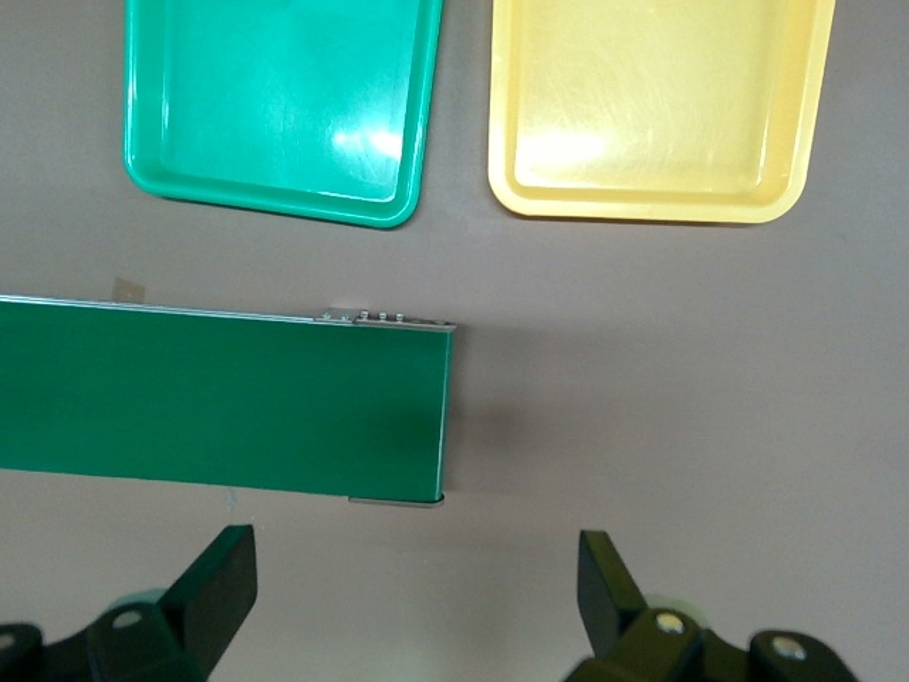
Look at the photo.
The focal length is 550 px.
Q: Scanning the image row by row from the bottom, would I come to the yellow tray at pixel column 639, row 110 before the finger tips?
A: No.
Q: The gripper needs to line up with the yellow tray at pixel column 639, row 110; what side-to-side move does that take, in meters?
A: Something like 0.170 m to the right.
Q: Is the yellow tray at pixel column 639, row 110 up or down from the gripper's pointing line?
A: Move the gripper up.
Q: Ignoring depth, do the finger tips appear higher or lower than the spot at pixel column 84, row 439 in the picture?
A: In the picture, the finger tips appear lower than the spot at pixel column 84, row 439.
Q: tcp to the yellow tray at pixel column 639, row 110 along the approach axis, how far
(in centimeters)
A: 33.1 cm in the pointing direction.
